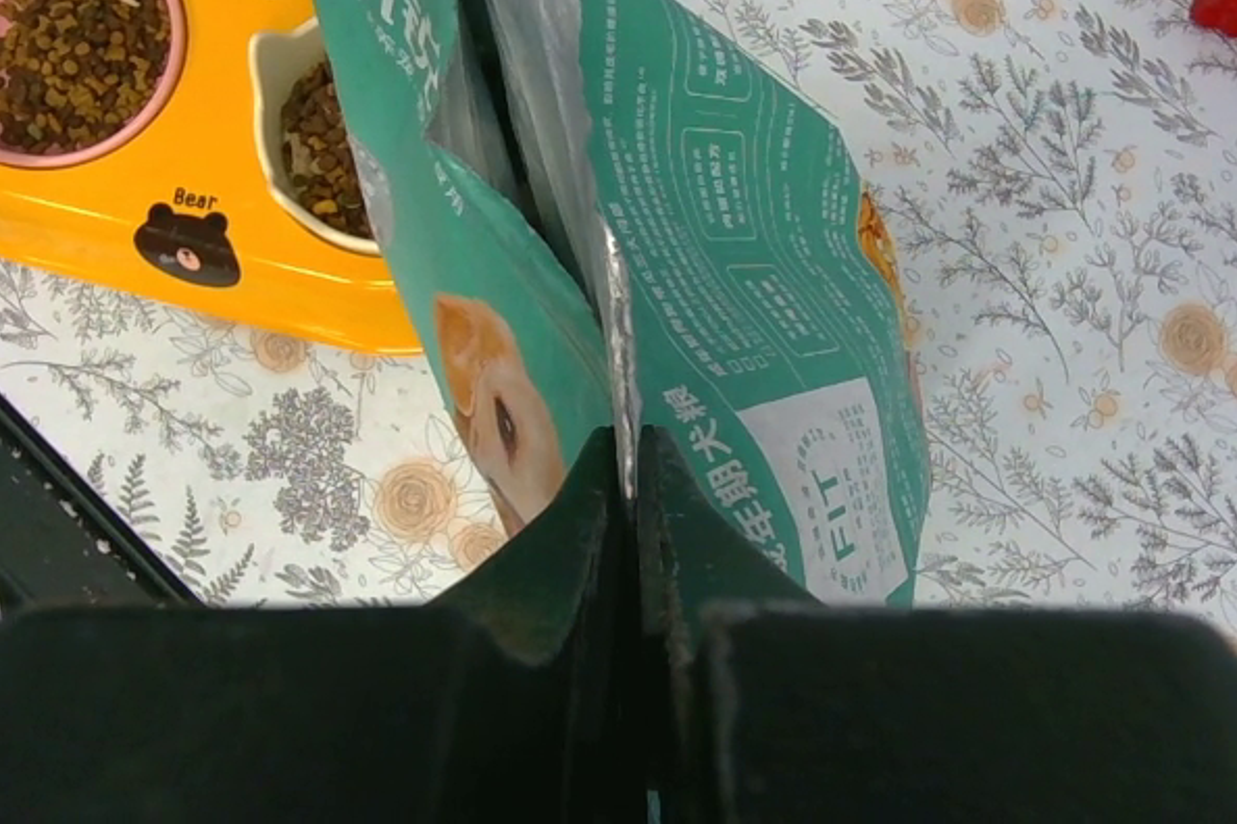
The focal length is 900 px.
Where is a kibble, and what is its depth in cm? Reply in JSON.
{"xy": [319, 152], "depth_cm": 43.4}
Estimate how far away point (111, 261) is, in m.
0.442
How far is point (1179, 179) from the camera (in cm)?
51.3
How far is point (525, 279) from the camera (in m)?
0.170
